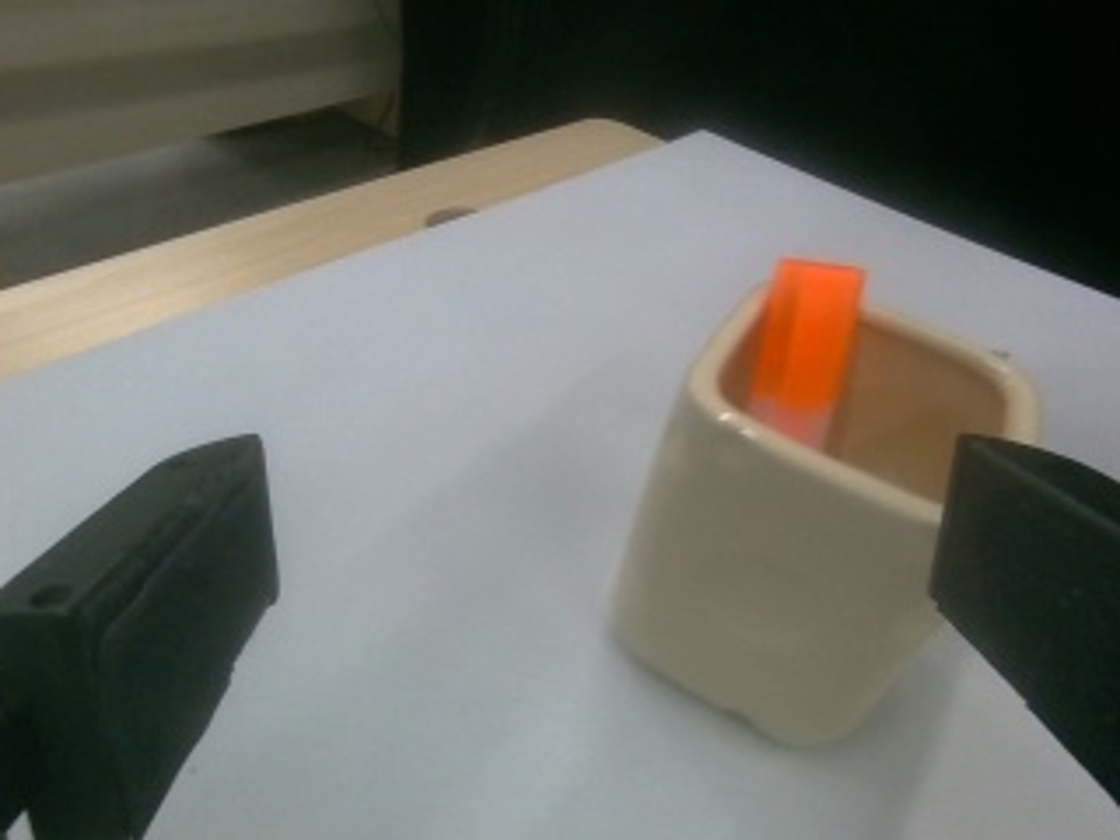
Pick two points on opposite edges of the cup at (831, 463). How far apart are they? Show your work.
Physical span ≈ 12.4 cm
Edges: (711, 700), (905, 320)
Span in pixels = sqrt((905 - 711)^2 + (700 - 320)^2) = 427 px
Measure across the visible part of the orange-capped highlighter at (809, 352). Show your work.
Physical span ≈ 2.4 cm
Edges: (762, 344), (848, 359)
Span in pixels = sqrt((848 - 762)^2 + (359 - 344)^2) = 87 px
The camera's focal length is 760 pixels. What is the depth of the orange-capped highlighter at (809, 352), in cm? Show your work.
Distance from the camera = focal length * physical span / span in pixels = 760 * 2.4 / 87 = 21.0 cm
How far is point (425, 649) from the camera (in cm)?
24.1
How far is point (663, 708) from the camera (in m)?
0.235
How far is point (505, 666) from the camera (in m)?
0.240
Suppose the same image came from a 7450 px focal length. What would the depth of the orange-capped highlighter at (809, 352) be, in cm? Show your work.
Distance from the camera = focal length * physical span / span in pixels = 7450 * 2.4 / 87 = 205.5 cm
